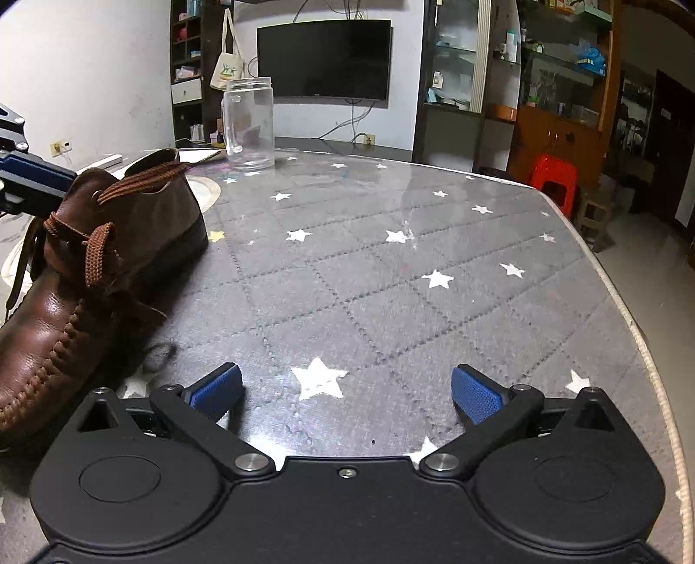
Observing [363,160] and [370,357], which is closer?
[370,357]

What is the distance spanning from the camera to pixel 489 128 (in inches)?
71.36

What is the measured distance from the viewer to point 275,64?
2.029 m

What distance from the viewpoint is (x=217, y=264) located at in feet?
0.784

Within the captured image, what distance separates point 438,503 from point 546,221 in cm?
41.5

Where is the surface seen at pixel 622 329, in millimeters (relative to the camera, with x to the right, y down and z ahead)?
(224, 35, 193)

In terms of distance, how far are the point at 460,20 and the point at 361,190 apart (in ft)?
6.099

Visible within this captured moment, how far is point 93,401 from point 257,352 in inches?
4.28

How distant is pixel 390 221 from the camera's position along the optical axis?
314 mm

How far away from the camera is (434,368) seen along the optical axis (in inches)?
6.57

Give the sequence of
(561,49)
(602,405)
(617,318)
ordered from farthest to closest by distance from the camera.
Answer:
(561,49), (617,318), (602,405)

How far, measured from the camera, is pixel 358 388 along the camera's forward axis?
15.5cm

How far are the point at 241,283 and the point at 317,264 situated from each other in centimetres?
6.0

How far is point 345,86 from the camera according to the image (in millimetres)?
2029

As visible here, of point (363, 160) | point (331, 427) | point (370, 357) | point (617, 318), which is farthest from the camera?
point (363, 160)

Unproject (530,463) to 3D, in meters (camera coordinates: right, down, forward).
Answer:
(0.034, 0.033, 0.047)

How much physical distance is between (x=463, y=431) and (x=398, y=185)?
33.7 centimetres

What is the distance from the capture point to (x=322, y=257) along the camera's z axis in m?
0.255

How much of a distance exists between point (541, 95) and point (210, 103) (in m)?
2.541

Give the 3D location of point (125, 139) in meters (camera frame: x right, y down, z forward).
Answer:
(-1.678, -1.120, 1.821)

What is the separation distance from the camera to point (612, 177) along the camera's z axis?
2.481 m

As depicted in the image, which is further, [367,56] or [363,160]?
[367,56]

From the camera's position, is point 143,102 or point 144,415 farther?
point 143,102
